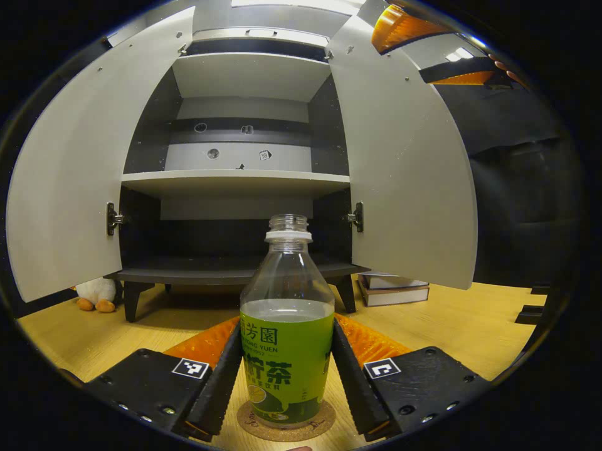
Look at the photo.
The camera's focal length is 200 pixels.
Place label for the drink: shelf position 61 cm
Question: If you measured straight from the bottle at (287, 351) to the spot at pixel (324, 113) with a ruler, what would you get? Answer in a sentence.
Answer: distance from the bottle at (287, 351) to the spot at pixel (324, 113) is roughly 0.607 m

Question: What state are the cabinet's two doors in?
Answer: Both wide open

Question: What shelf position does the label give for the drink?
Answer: The label gives a shelf position of 61 cm.

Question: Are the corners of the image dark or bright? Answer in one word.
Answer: Dark

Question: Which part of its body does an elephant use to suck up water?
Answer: Its trunk

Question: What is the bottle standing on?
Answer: The bottle is standing on a round brown coaster.

Question: The bottle at (287, 351) closer than 0.2 m to the lens? Answer yes or no.
Answer: yes

